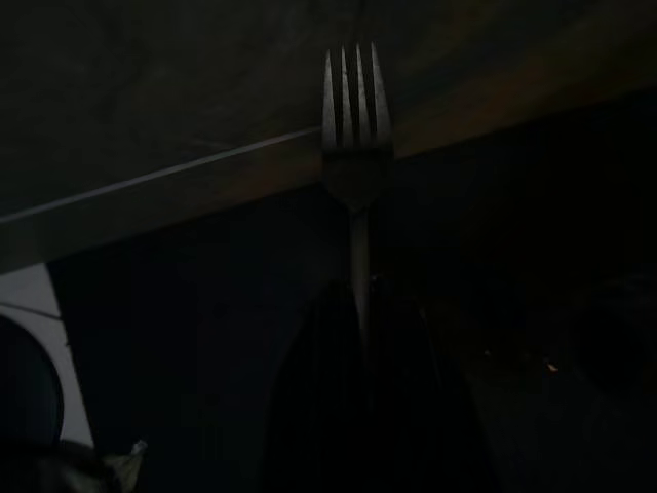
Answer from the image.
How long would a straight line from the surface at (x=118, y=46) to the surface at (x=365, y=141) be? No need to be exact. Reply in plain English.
The distance from the surface at (x=118, y=46) to the surface at (x=365, y=141) is 0.13 m.
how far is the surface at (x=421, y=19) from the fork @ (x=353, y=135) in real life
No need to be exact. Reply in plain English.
Taking depth into account, the fork @ (x=353, y=135) and the surface at (x=421, y=19) are 0.14 m apart.
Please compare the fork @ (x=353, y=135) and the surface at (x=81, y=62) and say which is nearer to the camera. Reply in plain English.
Between the fork @ (x=353, y=135) and the surface at (x=81, y=62), the one more in the foreground is the fork @ (x=353, y=135).
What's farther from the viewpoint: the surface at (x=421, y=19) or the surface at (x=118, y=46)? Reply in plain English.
Of the pair the surface at (x=421, y=19) and the surface at (x=118, y=46), the one farther out is the surface at (x=421, y=19).
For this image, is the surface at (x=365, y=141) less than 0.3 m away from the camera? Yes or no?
Yes
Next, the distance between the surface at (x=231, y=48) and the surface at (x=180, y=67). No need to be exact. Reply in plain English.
The surface at (x=180, y=67) lies at a distance from the surface at (x=231, y=48) of about 0.03 m.
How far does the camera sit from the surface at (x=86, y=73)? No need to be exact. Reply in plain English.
Seen from the camera, the surface at (x=86, y=73) lies at a depth of 0.20 m.
